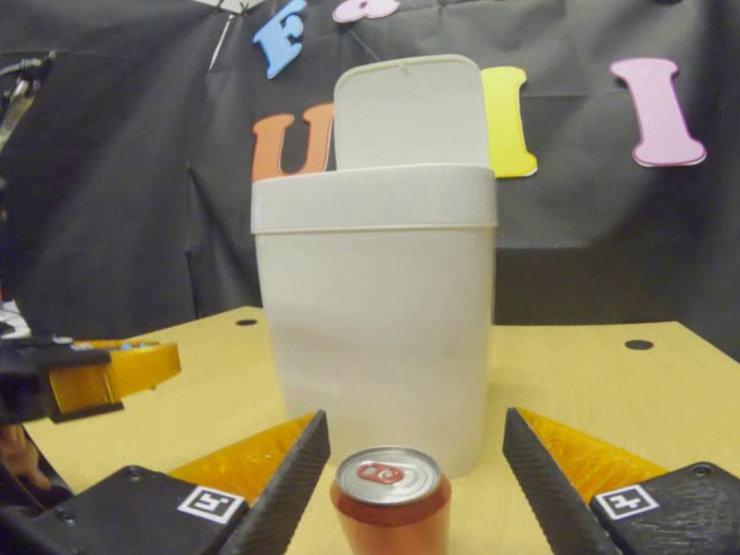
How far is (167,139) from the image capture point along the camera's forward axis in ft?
3.302

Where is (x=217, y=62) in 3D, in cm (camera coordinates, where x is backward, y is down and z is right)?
(-107.2, -91.6, -63.0)

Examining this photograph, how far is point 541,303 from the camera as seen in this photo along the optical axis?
2.288ft

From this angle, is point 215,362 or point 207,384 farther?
point 215,362

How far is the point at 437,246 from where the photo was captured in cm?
23.6

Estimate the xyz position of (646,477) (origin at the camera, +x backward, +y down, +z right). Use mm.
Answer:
(-67, 71, 79)

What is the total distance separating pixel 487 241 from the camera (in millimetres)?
243

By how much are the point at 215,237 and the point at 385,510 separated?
110.4 cm

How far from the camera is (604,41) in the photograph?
0.523 m

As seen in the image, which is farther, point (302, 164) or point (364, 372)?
point (302, 164)

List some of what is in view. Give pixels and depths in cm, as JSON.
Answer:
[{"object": "can", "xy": [390, 511], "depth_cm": 14.6}]

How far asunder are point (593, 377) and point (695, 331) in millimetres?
396

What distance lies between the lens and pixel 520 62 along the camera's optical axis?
641 mm

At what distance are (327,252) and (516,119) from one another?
650mm

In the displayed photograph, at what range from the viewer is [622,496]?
57 mm

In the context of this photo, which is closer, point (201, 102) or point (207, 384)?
point (207, 384)

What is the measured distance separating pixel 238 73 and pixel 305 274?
3.970 ft

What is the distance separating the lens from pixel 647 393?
0.343m
